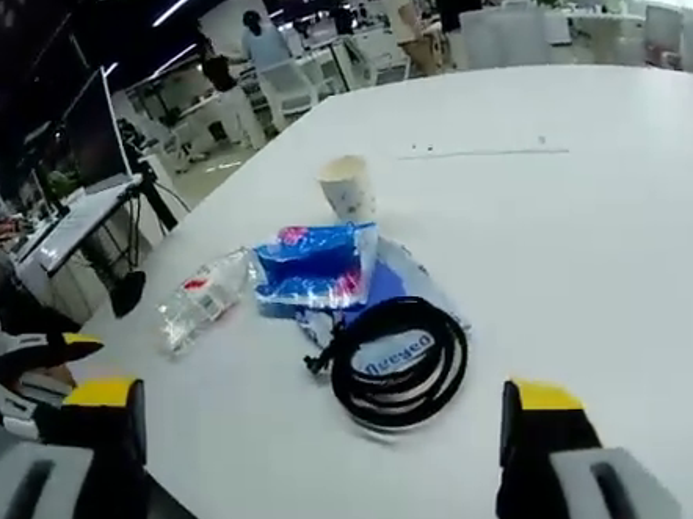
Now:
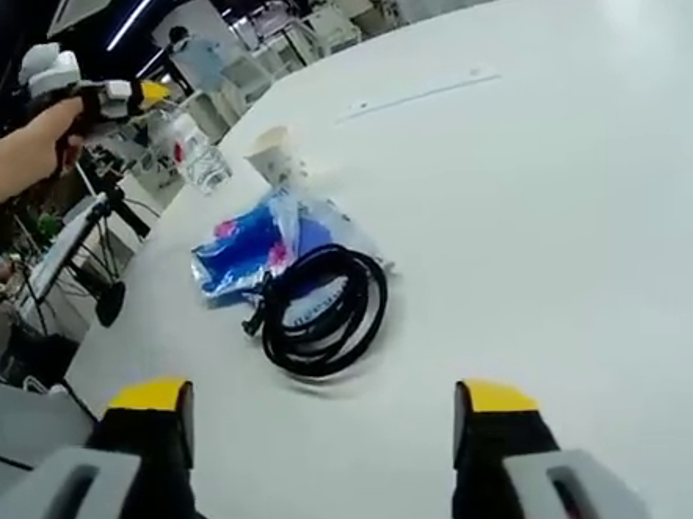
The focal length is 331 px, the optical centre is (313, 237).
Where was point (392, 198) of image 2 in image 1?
[466, 256]
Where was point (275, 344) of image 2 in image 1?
[341, 385]
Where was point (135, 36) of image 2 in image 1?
[182, 19]
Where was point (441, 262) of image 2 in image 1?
[513, 331]
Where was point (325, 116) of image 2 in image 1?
[386, 149]
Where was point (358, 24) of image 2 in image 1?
[409, 54]
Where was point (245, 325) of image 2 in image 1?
[308, 361]
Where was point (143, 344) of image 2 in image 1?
[167, 349]
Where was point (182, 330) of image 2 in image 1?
[219, 345]
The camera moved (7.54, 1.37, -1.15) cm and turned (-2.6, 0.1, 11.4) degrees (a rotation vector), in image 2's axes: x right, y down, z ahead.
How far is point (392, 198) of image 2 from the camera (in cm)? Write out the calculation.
In image 1: (466, 256)
Lens distortion: too large to triangulate
Estimated depth ≈ 32.6 cm
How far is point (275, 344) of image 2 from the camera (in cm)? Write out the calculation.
In image 1: (341, 385)
Lens distortion: too large to triangulate
Estimated depth ≈ 25.2 cm
